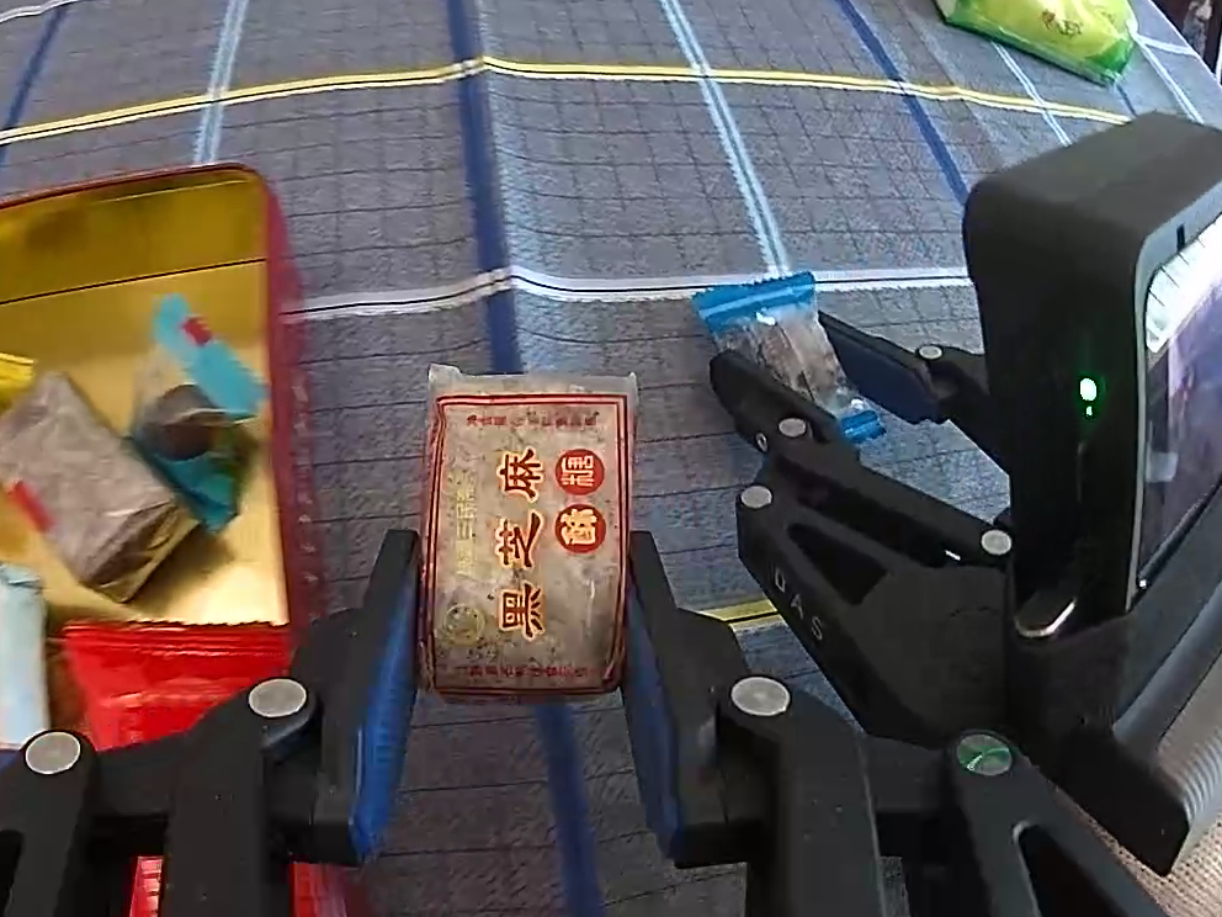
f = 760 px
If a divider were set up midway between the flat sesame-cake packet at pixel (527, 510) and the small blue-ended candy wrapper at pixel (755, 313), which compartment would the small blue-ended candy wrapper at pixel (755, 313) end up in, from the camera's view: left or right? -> right
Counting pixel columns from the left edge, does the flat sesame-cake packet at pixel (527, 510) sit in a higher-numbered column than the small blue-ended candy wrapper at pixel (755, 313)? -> no
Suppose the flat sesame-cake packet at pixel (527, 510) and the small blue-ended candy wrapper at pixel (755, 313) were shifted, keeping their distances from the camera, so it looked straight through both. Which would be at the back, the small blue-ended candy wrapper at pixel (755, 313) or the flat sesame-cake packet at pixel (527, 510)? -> the small blue-ended candy wrapper
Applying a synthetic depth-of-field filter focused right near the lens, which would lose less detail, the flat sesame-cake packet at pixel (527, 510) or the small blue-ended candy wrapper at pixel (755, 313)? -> the flat sesame-cake packet
